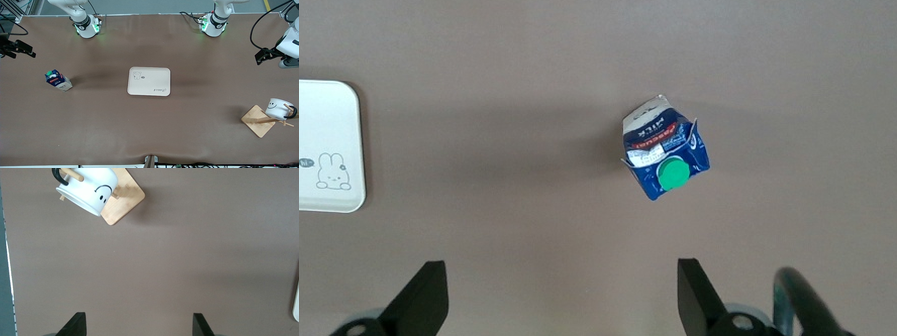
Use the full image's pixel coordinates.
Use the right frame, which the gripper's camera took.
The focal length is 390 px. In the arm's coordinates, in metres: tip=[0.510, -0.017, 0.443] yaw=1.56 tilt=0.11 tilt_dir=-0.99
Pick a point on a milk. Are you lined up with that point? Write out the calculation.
Milk: pixel (664, 159)
Spot straight below the gripper: (603, 112)
Gap right in the picture ≈ 0.070 m
Gap up in the picture ≈ -0.022 m
Picture right, in the arm's axes = (cos(yaw), sin(yaw)) = (cos(1.56), sin(1.56)) = (0.011, 1.000)
Picture up, in the arm's axes = (-sin(yaw), cos(yaw)) = (-1.000, 0.011)
Move = gap right · picture right + gap up · picture up = 0.070 · (0.011, 1.000) + (-0.022) · (-1.000, 0.011) = (0.023, 0.070) m
Target = tip + move = (0.510, -0.017) + (0.023, 0.070) = (0.533, 0.053) m
Length of the move = √(0.023² + 0.070²) = 0.074 m
Lined up (within 0.02 m)? 0.074 ≥ 0.02, so no
